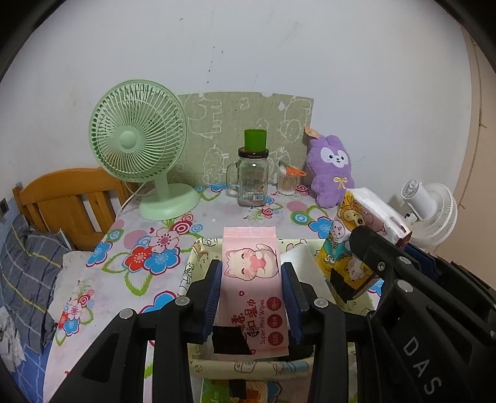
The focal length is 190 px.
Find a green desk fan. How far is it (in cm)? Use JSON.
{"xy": [138, 129], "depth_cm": 26.9}
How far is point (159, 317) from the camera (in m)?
0.061
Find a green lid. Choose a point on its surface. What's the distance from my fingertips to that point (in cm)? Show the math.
Where the fingertips would meet: pixel (249, 266), depth: about 13.1 cm
Green lid: pixel (255, 137), depth: about 39.7 cm
Ahead = object depth - fingertip depth = 39.7 - 13.1 = 26.6 cm
Right of the fingertips: about 1.4 cm
Down from the fingertips: about -20.9 cm
Straight-line distance = sqrt(ahead^2 + right^2 + down^2) = sqrt(26.6^2 + 1.4^2 + (-20.9)^2) = 33.9 cm
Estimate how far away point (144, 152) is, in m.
0.299
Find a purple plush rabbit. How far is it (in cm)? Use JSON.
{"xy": [328, 158], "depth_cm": 47.2}
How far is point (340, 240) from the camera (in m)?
0.120
